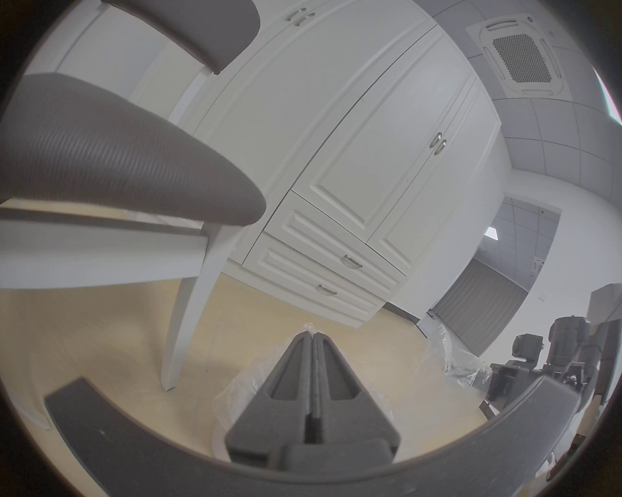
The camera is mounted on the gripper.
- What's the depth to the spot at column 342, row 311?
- approx. 34.2 inches
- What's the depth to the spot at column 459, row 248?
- approx. 62.8 inches
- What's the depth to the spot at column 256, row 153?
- approx. 19.7 inches
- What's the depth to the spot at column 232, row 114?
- approx. 16.9 inches
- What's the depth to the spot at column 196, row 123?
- approx. 16.3 inches
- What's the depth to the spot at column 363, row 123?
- approx. 20.1 inches
